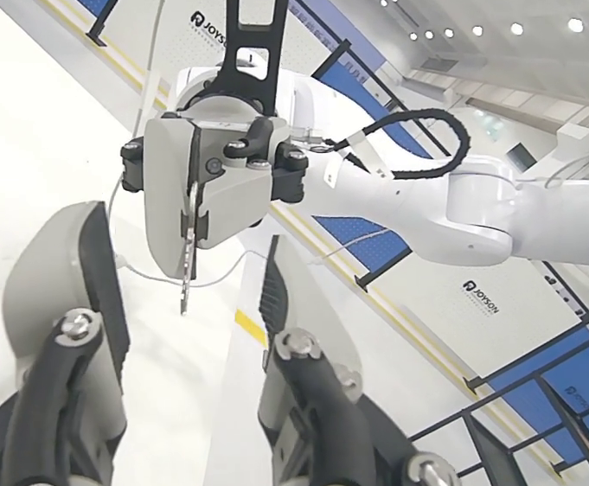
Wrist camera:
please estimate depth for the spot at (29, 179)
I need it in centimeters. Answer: ~37.4 centimeters.
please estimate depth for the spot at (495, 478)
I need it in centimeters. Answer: ~192.9 centimeters.
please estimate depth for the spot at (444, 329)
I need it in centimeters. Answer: ~420.0 centimeters.
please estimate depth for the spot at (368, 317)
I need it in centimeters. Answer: ~352.2 centimeters.
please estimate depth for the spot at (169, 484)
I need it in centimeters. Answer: ~30.9 centimeters.
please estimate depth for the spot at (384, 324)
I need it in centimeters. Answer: ~377.1 centimeters.
